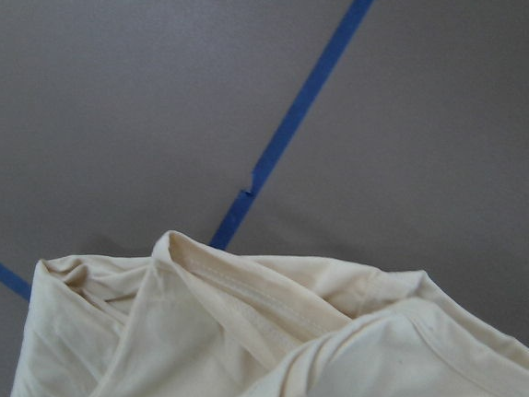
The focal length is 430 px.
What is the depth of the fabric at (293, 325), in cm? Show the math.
True size ≈ 25.1 cm
Edge pixels: (26, 325), (487, 325)
Size in pixels = 487 - 26 = 461 px
Distance from the camera = focal length × true size / size in pixels = 430 × 25.1 / 461 = 23.4 cm
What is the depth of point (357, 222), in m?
0.23
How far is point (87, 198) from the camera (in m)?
0.25
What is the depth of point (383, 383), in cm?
21.1
